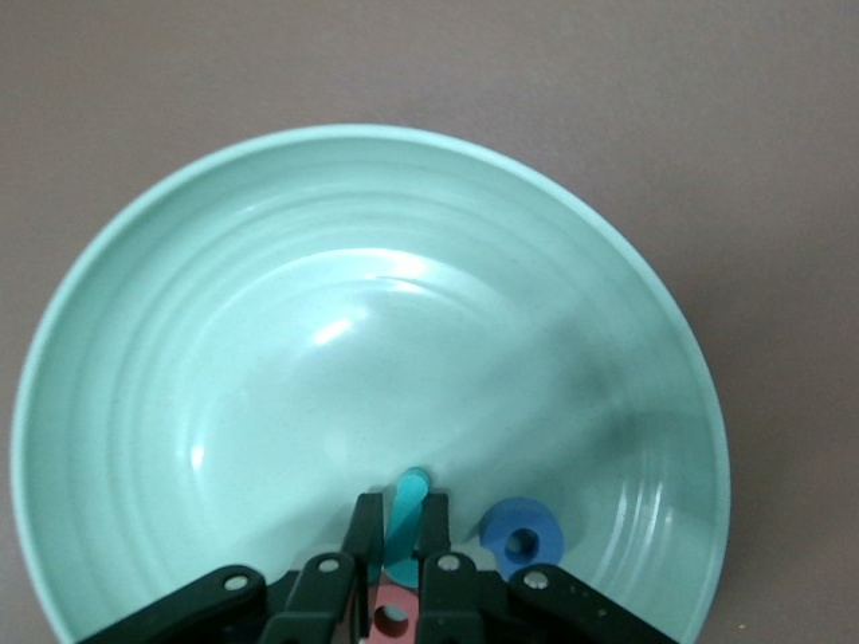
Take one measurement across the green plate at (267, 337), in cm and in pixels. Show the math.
Physical span ≈ 18.6 cm
Edges: (20, 385), (712, 385)
Span in pixels = 712 - 20 = 692 px
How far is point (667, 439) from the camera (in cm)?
14.1
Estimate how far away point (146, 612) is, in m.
0.100
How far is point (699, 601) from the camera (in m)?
0.137
